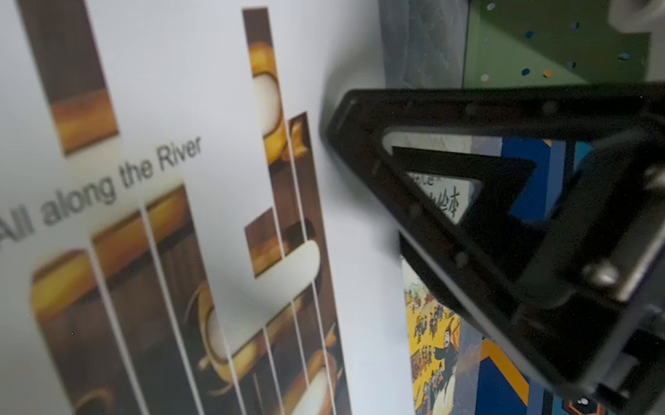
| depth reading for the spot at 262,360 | 11 cm. |
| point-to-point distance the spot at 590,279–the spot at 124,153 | 10 cm. |
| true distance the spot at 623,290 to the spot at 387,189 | 5 cm. |
